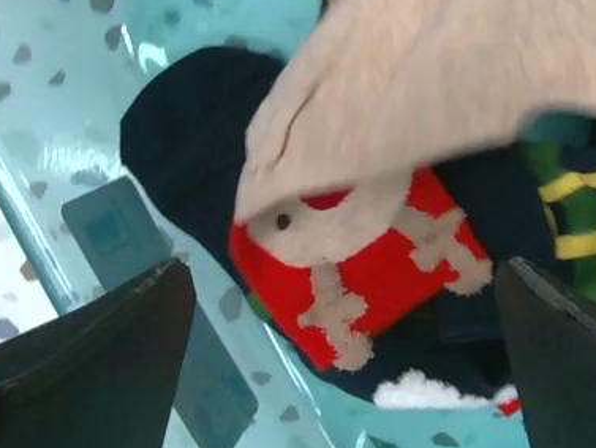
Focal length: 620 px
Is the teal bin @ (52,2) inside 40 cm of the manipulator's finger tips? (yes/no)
Yes
